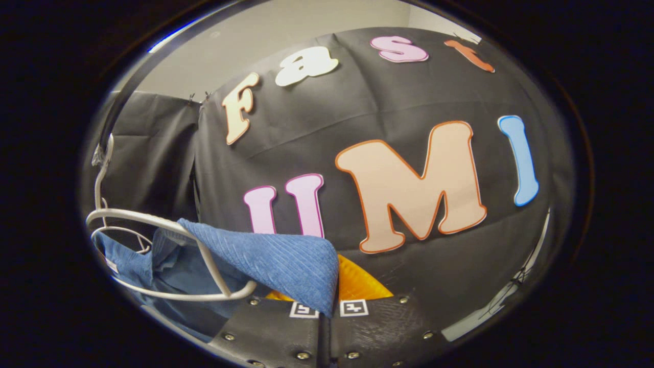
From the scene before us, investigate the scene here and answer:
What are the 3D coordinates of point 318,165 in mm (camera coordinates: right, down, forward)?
(-26, -67, 423)

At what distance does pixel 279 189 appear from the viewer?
46.9cm

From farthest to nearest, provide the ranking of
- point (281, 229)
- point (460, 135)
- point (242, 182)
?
1. point (242, 182)
2. point (281, 229)
3. point (460, 135)

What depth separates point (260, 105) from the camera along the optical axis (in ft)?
1.621

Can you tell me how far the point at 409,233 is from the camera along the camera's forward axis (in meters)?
0.341

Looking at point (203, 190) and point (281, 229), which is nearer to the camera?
point (281, 229)

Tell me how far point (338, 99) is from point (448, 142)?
315mm

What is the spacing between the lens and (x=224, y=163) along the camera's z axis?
0.564 metres

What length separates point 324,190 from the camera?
1.368 feet

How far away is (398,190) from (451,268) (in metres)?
0.300

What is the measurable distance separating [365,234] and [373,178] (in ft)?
0.516

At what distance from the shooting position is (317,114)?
0.417 metres

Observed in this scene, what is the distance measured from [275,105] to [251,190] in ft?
1.126

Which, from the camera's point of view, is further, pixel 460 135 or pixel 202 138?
pixel 202 138

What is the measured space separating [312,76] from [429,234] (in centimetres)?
62.8

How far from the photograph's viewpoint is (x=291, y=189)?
0.453 metres

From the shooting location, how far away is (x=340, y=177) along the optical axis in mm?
401

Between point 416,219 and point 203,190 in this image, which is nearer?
point 416,219

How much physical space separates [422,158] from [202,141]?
930 mm

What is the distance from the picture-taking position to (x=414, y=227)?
33.6 centimetres

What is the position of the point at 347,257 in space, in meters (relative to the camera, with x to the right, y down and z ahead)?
(0.050, 0.206, 0.391)

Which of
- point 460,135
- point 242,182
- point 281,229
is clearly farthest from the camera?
point 242,182

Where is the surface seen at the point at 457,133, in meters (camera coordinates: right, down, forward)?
(0.310, -0.149, 0.277)
